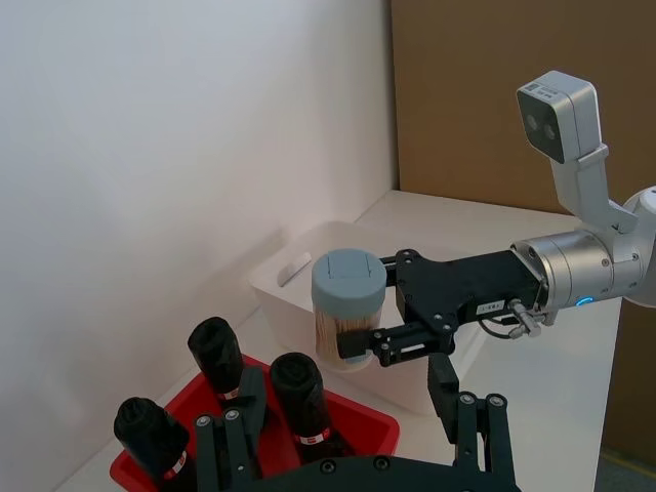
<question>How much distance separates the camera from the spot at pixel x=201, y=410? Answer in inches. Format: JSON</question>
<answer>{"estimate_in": 18.9}</answer>
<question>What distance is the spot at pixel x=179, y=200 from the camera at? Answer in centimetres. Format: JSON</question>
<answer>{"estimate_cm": 51.8}</answer>
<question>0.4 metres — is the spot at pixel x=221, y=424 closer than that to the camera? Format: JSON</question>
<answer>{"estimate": true}</answer>
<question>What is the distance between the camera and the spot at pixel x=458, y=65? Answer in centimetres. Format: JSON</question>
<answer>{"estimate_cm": 77.7}</answer>
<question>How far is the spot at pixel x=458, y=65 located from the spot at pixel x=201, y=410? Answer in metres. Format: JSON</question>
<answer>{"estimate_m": 0.738}</answer>
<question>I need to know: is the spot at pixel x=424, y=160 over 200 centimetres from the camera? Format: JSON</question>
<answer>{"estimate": false}</answer>
